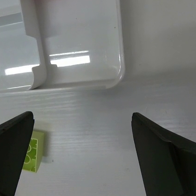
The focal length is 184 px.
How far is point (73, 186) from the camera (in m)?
0.25
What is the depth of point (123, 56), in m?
0.20
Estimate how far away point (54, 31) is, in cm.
21.1
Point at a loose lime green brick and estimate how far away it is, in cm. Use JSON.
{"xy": [33, 150], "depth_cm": 22.6}
